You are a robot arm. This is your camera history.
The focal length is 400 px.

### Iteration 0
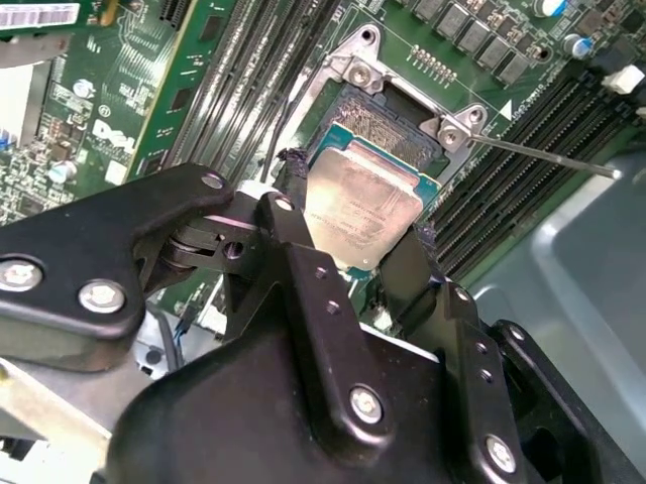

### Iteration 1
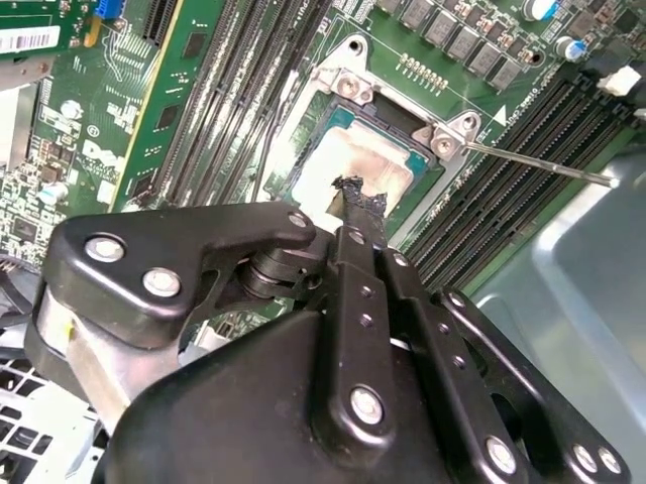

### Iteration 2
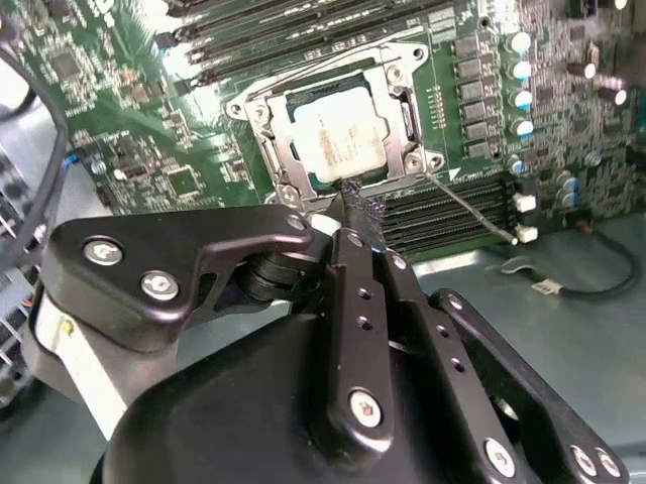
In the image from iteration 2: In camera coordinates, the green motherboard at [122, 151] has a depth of 22.0 cm.
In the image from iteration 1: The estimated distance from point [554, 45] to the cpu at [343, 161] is 9.0 cm.
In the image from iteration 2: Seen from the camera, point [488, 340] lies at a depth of 10.4 cm.
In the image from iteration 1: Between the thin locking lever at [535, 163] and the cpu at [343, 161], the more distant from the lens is the cpu.
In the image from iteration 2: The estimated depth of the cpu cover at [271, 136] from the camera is 20.9 cm.
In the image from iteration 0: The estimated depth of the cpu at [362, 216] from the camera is 14.6 cm.
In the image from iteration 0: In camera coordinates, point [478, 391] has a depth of 7.9 cm.
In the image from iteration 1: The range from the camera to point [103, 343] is 6.7 cm.
